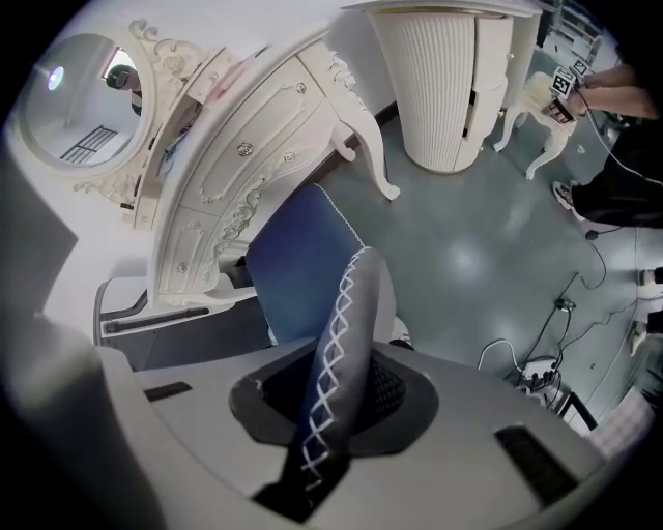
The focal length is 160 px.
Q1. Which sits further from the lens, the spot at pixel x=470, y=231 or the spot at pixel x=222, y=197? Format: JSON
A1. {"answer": "spot at pixel x=470, y=231"}

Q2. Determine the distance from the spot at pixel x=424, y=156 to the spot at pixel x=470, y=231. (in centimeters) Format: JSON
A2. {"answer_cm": 43}

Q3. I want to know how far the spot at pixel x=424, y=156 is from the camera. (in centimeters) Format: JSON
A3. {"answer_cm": 62}

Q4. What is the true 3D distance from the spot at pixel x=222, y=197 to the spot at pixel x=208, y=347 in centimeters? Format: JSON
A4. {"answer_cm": 74}

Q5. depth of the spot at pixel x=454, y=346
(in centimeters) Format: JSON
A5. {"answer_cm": 60}

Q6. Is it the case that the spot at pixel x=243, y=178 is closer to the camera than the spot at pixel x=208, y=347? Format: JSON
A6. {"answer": true}

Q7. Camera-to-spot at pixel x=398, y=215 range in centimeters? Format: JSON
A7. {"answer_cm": 77}

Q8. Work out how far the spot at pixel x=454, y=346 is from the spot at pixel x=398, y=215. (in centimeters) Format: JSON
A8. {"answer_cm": 72}

